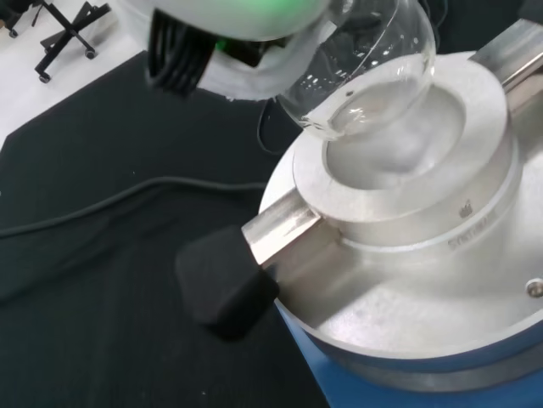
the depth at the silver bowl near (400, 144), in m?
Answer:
0.187 m, roughly.
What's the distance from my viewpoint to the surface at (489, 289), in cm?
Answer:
The depth is 16.0 cm.
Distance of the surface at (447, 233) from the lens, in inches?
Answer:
The camera is 6.6 in from the surface at (447, 233).
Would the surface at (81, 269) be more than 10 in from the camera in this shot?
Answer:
yes
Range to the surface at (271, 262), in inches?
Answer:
Somewhere near 7.3 in.
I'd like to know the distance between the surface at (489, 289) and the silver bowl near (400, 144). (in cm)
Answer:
approx 5.8 cm
